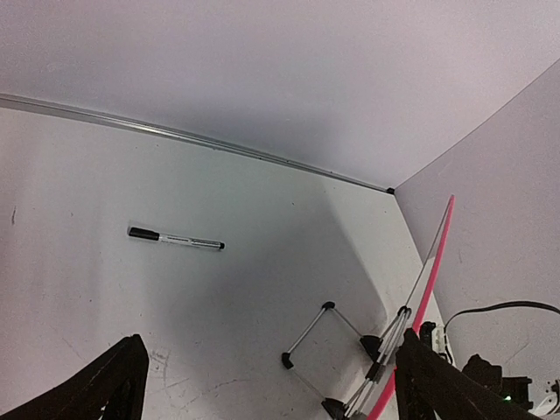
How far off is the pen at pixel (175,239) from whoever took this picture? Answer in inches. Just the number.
16.0
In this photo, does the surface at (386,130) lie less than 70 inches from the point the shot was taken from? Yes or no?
Yes.
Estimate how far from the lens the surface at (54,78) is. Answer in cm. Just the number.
36.2
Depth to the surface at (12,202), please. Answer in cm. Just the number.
28.5
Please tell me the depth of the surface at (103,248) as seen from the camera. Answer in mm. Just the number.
338
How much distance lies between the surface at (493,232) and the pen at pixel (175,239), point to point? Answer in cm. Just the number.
79.4
